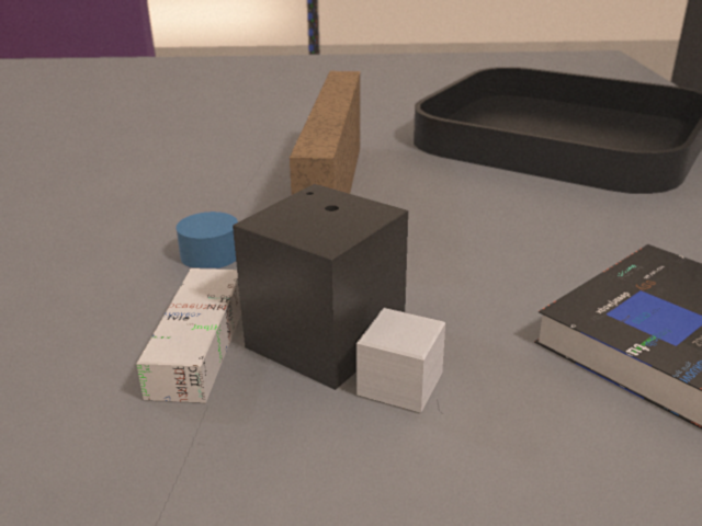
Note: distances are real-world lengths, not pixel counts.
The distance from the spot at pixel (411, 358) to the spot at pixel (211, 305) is 12.1 cm.
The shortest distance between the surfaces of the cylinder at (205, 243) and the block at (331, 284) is 7.4 cm.
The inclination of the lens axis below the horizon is 29°.
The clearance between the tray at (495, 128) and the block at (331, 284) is 26.0 cm.
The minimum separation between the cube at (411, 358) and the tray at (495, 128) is 29.0 cm.
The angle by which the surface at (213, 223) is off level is 0°.
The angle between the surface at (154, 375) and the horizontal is 90°.
